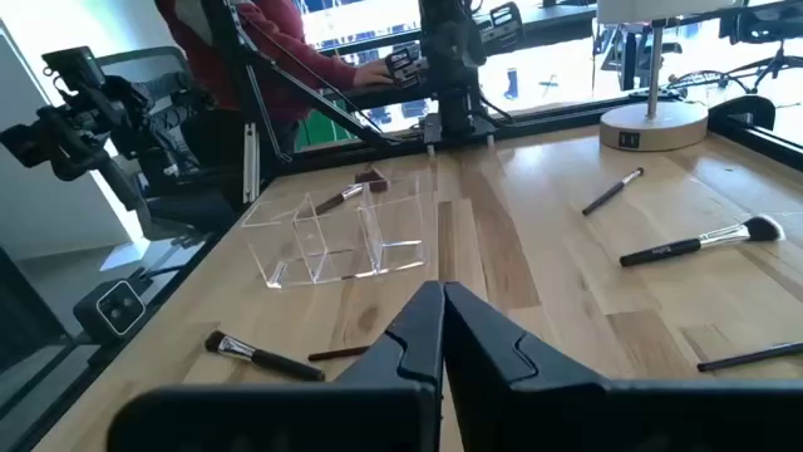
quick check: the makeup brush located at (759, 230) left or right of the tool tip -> Looks like right.
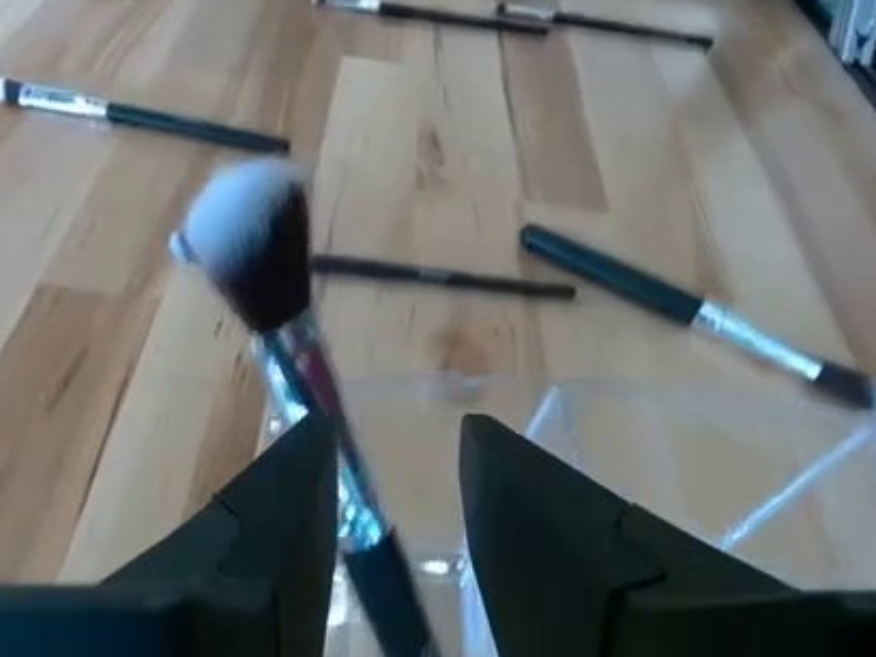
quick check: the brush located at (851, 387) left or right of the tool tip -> Looks like right.
